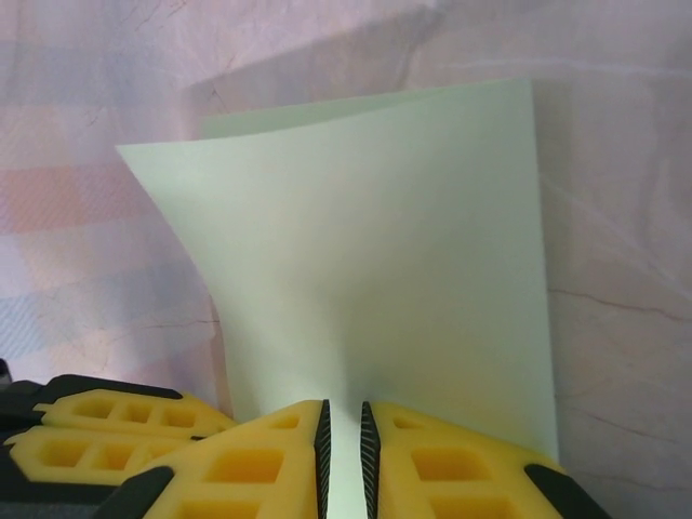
Depth check: which is nearer the camera, the spot at pixel 96,324 or the spot at pixel 255,237?
Answer: spot at pixel 255,237
What is the direct line distance between the spot at pixel 498,274 and the spot at pixel 260,141? Report lengths in cm. A rough figure will do. Digits only.
Answer: 5
I'm checking: the spot at pixel 547,252 further than 9.9 centimetres from the camera?
Answer: no
The spot at pixel 96,324 from the spot at pixel 547,252, distance? Report lengths in cm. A rough figure will do. Digits only.
Answer: 21
What depth would a depth sensor at the camera report for the spot at pixel 30,457? Report lengths in cm. A rough figure will do. Digits only.
Answer: 10
what is distance between the spot at pixel 30,457 and the spot at pixel 255,237
Report lengths in cm. A rough figure will do. Digits only.
Answer: 7
